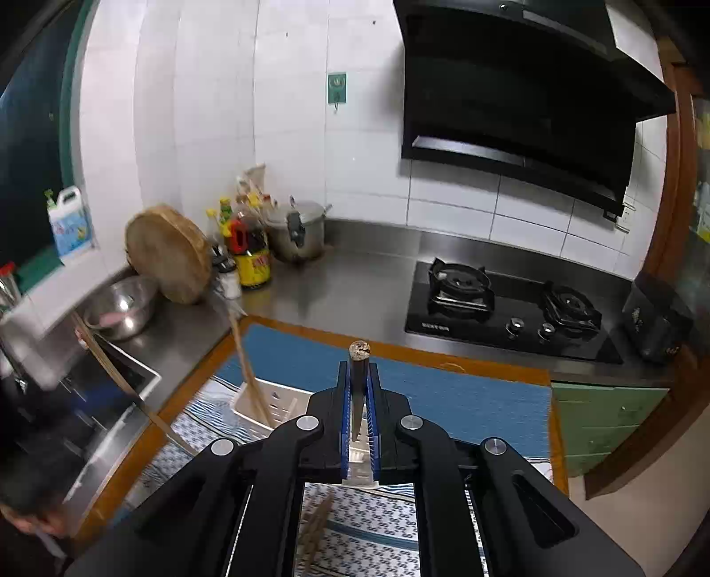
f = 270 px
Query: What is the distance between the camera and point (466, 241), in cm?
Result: 95 centimeters
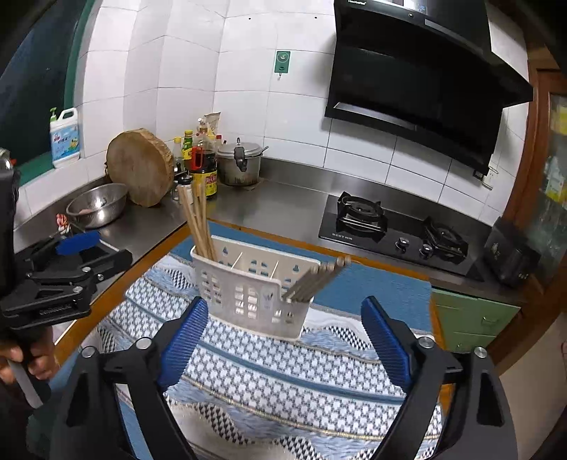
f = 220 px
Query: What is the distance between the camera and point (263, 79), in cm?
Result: 88 centimeters
